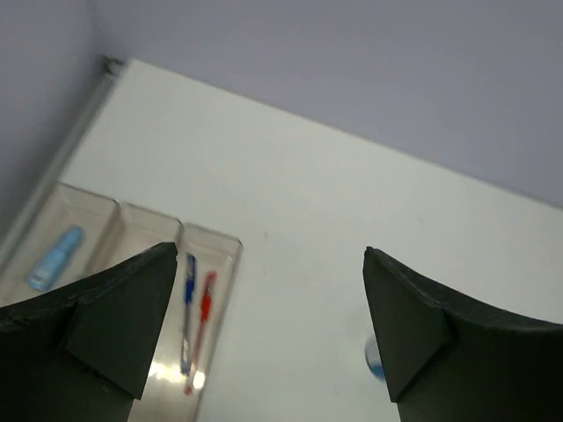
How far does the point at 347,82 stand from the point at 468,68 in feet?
0.602

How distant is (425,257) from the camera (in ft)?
1.915

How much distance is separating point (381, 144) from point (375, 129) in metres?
0.037

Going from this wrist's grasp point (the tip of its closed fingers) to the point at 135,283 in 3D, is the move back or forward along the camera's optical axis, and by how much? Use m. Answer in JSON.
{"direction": "back", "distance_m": 0.040}

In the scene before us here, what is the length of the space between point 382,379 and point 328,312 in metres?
0.113

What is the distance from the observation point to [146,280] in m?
0.119

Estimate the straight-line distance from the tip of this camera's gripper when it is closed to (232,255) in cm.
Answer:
34.0

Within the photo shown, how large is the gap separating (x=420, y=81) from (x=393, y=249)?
0.276 m

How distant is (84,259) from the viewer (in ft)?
1.367

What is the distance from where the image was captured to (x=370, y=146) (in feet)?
2.171

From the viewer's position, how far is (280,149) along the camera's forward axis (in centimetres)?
59.4

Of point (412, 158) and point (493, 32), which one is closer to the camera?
point (493, 32)

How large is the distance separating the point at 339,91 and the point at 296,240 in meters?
0.272

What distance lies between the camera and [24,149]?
45.1 cm

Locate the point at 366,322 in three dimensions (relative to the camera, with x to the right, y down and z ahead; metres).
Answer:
(0.123, 0.157, 0.500)

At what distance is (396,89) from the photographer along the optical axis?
0.573 m

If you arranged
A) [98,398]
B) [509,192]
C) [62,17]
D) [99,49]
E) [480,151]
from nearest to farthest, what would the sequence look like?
[98,398] → [62,17] → [99,49] → [480,151] → [509,192]

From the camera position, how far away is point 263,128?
603 millimetres

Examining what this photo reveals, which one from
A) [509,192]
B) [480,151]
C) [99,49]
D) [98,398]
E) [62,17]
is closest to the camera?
[98,398]

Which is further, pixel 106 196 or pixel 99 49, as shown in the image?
pixel 99 49

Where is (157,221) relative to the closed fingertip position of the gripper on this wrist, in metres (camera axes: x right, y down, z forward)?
(-0.148, -0.008, 0.281)

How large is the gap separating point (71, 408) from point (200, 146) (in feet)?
1.637

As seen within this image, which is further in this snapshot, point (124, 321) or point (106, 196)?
point (106, 196)

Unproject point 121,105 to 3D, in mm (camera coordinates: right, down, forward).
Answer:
(-251, -172, 540)

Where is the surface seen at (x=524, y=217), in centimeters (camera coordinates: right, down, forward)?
(50.2, 0.7, 70.5)

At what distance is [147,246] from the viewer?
1.479 feet

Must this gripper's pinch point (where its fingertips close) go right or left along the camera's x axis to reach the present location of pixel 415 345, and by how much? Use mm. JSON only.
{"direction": "right", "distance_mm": 41}
